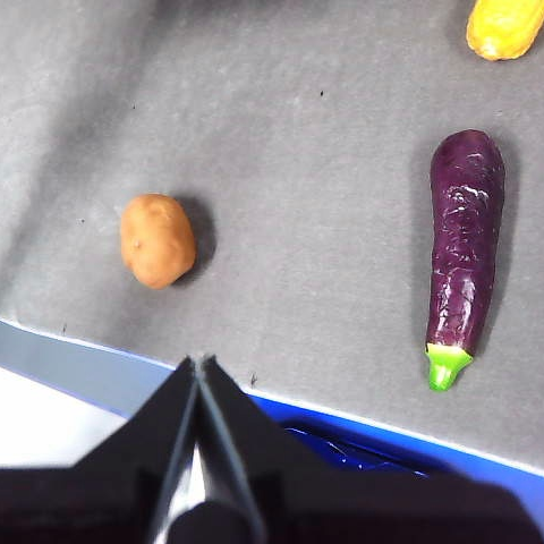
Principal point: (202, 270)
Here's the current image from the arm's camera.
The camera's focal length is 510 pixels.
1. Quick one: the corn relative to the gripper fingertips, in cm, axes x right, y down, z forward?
(19.9, -18.6, 20.4)
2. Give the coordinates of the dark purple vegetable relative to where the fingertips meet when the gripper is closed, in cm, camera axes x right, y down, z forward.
(16.4, -9.0, 18.4)
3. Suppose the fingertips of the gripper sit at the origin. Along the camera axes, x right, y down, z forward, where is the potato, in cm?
(-3.8, -5.5, 28.8)
